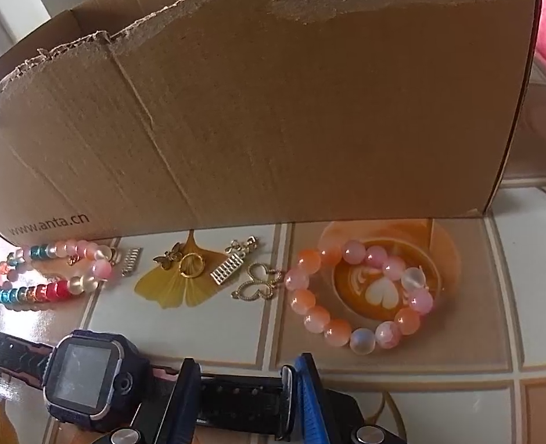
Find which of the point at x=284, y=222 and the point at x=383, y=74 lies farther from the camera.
point at x=284, y=222

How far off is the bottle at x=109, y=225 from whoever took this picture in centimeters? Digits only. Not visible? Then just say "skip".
skip

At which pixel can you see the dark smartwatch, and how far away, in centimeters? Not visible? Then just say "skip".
x=88, y=380, 11.4 cm

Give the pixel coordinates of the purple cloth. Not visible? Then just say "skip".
skip

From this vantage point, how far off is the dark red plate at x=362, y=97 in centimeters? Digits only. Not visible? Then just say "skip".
skip

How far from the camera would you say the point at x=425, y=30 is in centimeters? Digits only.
8.7

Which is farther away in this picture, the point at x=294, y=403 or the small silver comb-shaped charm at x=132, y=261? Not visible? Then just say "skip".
small silver comb-shaped charm at x=132, y=261

